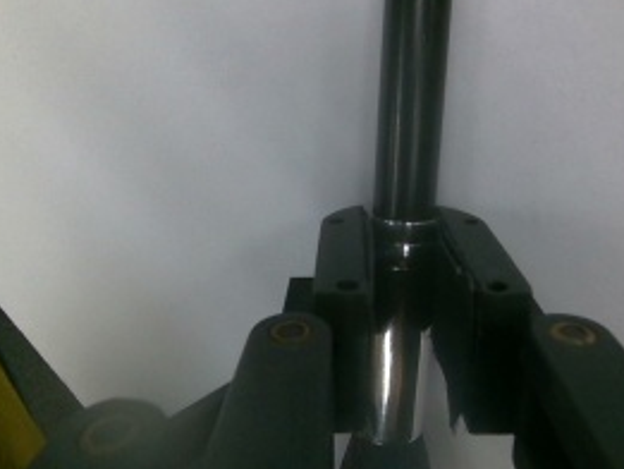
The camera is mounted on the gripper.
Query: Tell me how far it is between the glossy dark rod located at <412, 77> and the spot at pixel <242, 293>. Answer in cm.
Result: 6.4 cm
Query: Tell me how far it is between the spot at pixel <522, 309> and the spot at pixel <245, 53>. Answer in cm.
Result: 7.3 cm
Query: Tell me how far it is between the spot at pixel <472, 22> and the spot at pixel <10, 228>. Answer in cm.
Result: 11.3 cm
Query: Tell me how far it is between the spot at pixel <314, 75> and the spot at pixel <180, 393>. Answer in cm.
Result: 8.2 cm
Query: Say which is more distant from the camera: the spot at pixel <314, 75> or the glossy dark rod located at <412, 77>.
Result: The spot at pixel <314, 75>
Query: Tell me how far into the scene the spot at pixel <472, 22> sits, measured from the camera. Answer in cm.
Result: 9.5 cm
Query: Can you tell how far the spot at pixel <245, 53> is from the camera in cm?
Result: 10.6 cm
